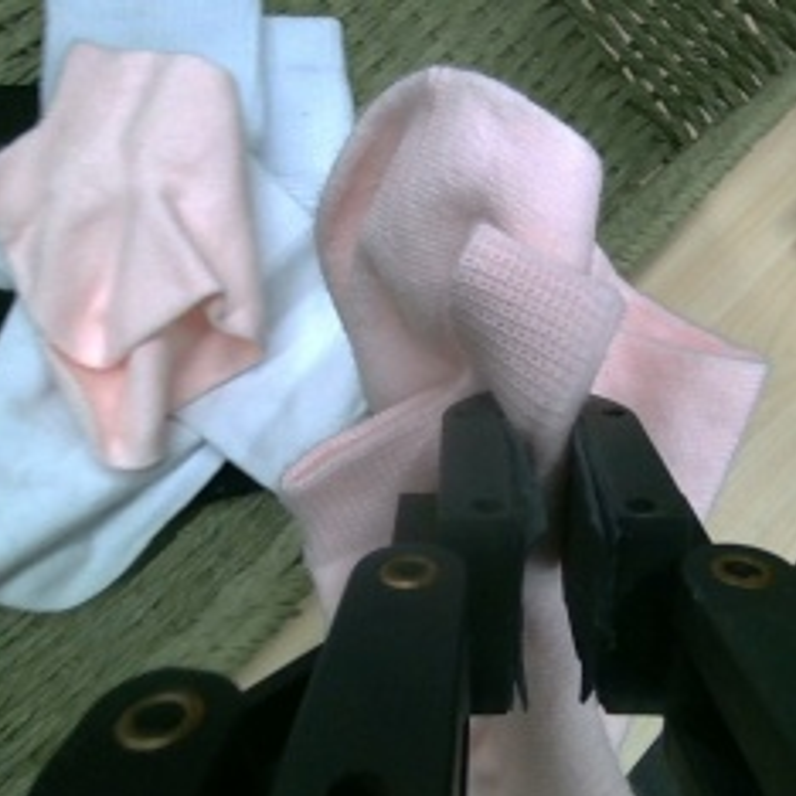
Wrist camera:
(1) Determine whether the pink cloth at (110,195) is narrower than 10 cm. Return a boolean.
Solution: True
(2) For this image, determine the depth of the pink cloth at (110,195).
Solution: 21.1 cm
